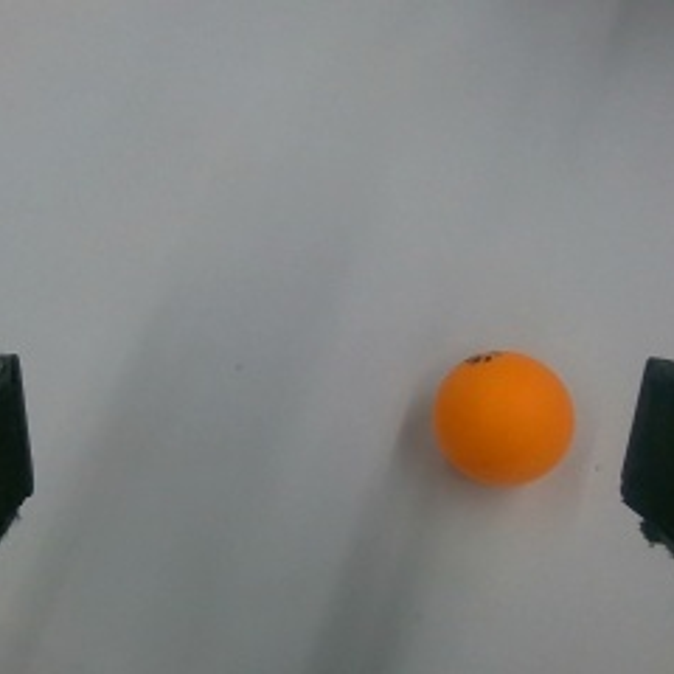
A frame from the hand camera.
**How wide is the bright orange ball from the gripper's point of view?**
3.8 centimeters

